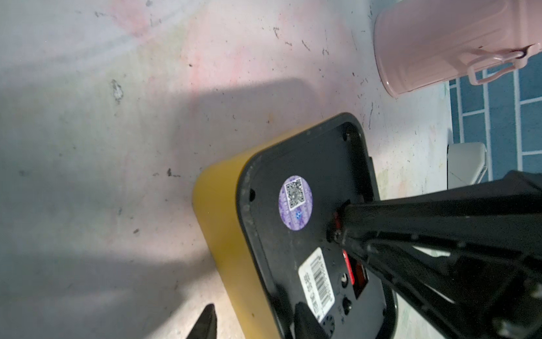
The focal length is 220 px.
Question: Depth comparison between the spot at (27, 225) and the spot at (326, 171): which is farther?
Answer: The spot at (326, 171)

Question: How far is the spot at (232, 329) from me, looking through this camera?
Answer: 110 millimeters

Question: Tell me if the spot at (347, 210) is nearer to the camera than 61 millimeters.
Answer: Nope

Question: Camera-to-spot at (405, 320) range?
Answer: 277 millimeters

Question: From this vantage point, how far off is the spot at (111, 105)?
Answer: 81 millimeters

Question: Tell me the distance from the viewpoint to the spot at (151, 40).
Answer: 93 millimeters

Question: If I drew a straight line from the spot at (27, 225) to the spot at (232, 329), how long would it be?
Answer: 96 millimeters

